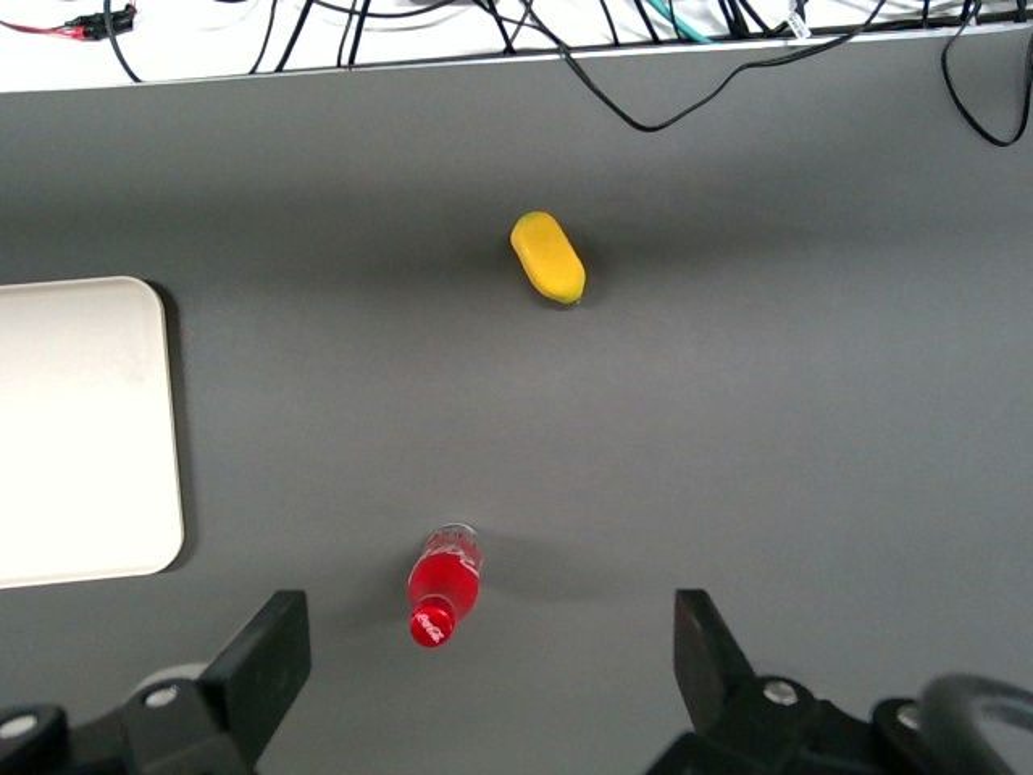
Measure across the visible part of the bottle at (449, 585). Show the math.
Real span ≈ 5.1 cm
Edges: (409, 585), (478, 585)
Apparent span = 478 − 409 = 69 px
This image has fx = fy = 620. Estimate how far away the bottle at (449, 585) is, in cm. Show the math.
Depth = focal length × real span ÷ apparent span = 620 × 5.1 ÷ 69 = 45.8 cm
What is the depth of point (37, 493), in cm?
55.5
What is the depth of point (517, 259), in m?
0.57
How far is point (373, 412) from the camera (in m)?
0.57
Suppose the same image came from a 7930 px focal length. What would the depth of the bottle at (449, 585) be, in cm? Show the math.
Depth = focal length × real span ÷ apparent span = 7930 × 5.1 ÷ 69 = 586.1 cm
